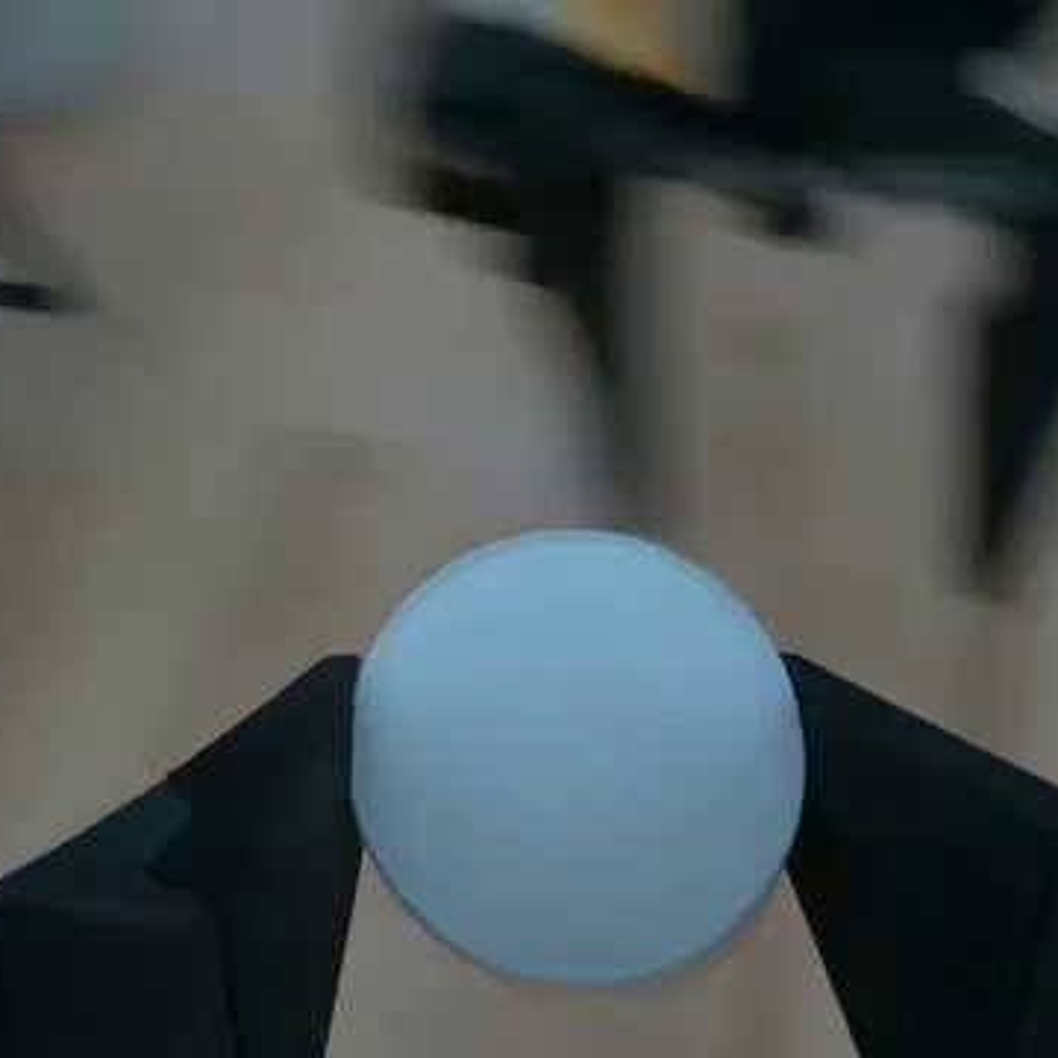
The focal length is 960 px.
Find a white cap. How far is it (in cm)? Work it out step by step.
Position in the image: (580, 747)
Edges: (578, 530), (578, 985)
Size in pixels = 985 − 530 = 455 px
True size ≈ 4.3 cm
Distance = focal length × true size / size in pixels = 960 × 4.3 / 455 = 9.1 cm
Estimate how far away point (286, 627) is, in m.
0.301
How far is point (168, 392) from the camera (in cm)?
34.1
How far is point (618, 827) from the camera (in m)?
0.087
